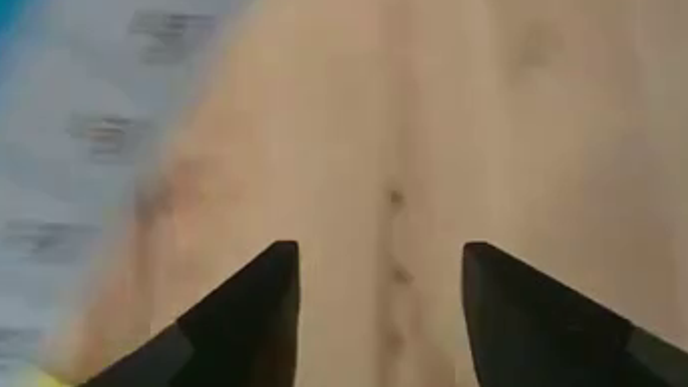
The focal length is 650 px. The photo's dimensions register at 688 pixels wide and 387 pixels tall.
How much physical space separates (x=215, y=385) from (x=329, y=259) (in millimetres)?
175

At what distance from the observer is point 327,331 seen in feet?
0.750

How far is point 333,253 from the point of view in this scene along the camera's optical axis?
236mm

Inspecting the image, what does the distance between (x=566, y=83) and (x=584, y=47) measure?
0.016m

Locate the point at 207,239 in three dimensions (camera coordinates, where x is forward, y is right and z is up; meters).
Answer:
(0.249, -0.052, -0.017)

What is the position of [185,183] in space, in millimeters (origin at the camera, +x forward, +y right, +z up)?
(259, -63, 4)

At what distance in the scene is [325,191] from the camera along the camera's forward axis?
243mm

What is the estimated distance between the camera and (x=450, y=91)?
0.797 feet

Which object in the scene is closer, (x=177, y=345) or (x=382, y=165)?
(x=177, y=345)

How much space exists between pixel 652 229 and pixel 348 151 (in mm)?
108

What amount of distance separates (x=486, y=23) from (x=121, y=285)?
17.4 cm

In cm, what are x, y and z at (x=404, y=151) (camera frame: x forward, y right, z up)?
(24.0, 2.2, 1.6)

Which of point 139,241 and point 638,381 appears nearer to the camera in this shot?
point 638,381

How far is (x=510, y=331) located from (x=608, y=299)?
13.8 cm

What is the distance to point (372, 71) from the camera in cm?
25.3

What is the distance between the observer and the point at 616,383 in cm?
6.4

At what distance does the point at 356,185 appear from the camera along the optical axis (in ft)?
0.791

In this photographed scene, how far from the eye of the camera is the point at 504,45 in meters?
0.243

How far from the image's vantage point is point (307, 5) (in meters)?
0.269

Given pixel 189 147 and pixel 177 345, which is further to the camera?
pixel 189 147

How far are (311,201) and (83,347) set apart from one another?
0.339ft
